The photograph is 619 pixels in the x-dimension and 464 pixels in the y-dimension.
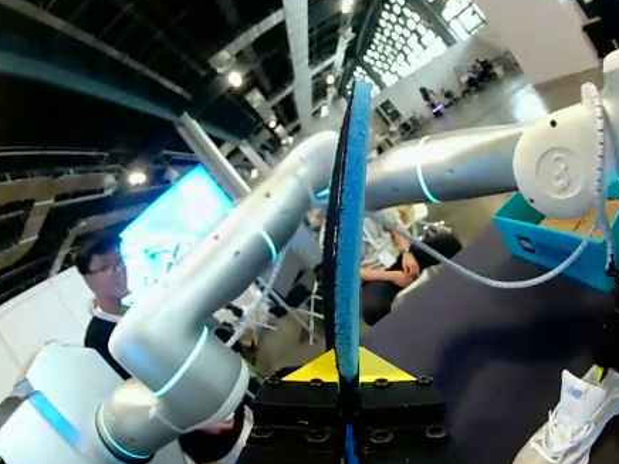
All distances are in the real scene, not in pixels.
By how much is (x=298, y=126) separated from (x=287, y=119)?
428 millimetres

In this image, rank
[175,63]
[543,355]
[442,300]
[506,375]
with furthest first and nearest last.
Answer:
1. [175,63]
2. [442,300]
3. [506,375]
4. [543,355]

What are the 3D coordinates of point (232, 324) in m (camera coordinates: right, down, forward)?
(-1.132, 1.298, 4.043)

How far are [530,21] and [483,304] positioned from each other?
19.020 feet

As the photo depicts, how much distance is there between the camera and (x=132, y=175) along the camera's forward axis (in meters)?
5.945

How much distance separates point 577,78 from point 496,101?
199.7 cm

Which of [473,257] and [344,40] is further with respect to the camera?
[344,40]

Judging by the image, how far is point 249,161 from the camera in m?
7.523

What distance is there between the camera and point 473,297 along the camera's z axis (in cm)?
71.4

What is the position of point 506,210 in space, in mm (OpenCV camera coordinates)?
(531, -62, 687)

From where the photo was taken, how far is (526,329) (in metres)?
0.491

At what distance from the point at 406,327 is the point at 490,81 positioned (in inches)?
289.09

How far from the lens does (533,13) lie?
119.06 inches

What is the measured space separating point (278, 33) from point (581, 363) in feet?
22.655

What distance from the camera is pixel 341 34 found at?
261.62 inches

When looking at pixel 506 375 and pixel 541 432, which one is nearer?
pixel 541 432

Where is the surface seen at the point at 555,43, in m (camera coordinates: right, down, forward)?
(4.125, -3.436, 3.077)

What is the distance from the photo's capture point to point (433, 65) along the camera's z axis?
6160mm

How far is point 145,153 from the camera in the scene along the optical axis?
5928 millimetres

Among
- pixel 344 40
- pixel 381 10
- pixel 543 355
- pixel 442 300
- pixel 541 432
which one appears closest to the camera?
pixel 541 432

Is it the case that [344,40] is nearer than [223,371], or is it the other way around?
[223,371]

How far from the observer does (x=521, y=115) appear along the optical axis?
11.373 ft

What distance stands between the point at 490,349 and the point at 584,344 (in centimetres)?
22.2
